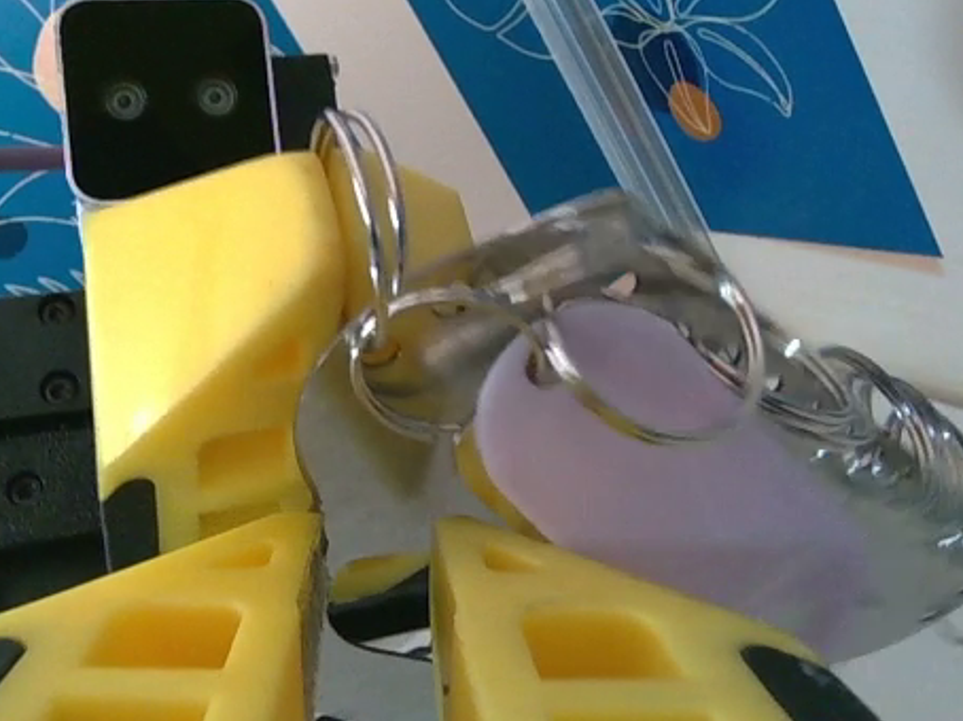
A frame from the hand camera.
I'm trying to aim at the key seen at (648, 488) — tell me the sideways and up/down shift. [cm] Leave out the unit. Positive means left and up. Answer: -2.5, +1.7
